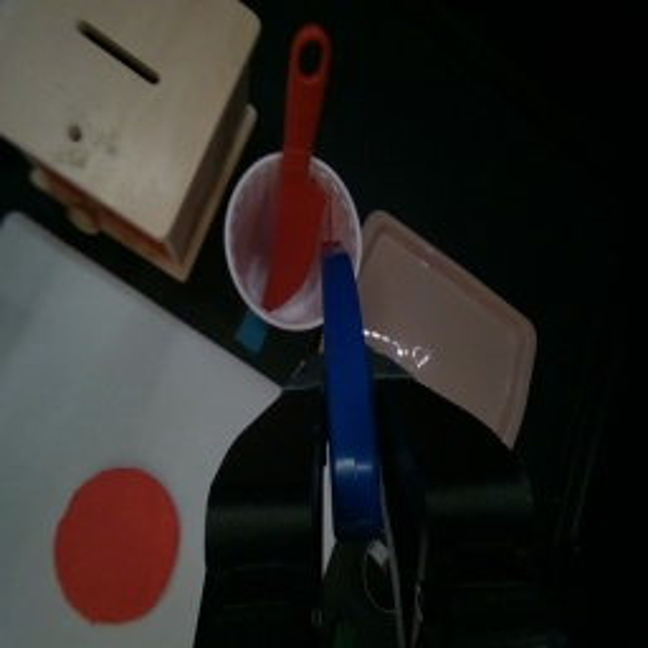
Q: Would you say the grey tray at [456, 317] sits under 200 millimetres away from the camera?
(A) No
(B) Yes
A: (A) No
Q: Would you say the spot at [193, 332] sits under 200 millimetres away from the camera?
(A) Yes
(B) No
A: (B) No
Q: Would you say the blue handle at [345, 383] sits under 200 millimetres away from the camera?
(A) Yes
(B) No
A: (A) Yes
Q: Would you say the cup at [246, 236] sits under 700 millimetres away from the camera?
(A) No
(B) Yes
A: (B) Yes
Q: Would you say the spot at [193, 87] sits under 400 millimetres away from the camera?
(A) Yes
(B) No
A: (A) Yes
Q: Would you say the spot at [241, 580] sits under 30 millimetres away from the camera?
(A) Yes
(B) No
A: (B) No
